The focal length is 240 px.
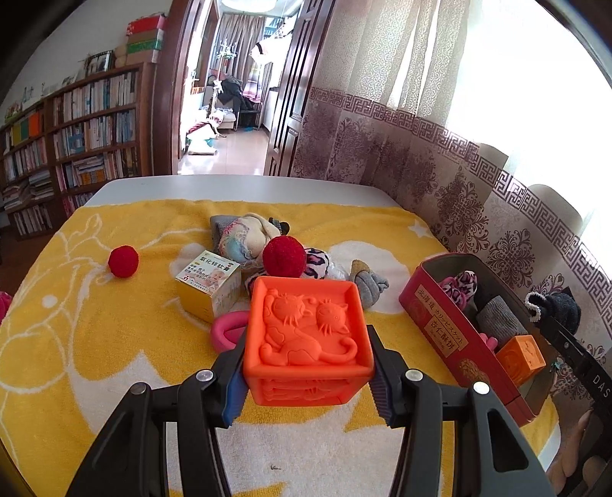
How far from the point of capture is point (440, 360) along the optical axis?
9.01 inches

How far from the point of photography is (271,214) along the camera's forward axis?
39.4 cm

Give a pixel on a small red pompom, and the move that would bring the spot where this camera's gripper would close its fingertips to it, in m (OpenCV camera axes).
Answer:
(123,261), offset (-0.213, -0.044, 0.077)

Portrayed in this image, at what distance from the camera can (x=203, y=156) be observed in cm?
255.1

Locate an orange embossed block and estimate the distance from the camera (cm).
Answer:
[307,340], 9.3 cm

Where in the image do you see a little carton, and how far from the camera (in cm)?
(209, 282), 19.4 cm

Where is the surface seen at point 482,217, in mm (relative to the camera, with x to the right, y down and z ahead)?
(321, -96, 345)

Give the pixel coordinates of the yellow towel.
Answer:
[95, 337]

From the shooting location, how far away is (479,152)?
375 mm

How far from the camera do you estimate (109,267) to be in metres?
0.223

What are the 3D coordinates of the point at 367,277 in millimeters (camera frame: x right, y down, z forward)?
(65, 9, 261)

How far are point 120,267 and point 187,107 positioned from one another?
10.893 ft

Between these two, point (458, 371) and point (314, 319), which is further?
point (458, 371)

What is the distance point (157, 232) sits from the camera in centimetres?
29.8

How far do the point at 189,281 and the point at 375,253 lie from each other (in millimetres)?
279

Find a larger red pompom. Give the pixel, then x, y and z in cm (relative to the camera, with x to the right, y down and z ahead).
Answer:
[284, 255], at (-2.2, -1.1, 19.6)

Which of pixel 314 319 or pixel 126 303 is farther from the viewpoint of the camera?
pixel 126 303

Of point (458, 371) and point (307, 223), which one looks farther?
point (307, 223)

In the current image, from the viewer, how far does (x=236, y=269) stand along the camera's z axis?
0.217m

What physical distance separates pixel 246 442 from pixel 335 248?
0.919 ft

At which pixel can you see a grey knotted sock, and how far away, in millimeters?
(369, 281), 259 millimeters

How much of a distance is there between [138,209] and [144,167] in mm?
1237

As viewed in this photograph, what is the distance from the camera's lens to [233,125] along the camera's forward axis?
11.251ft
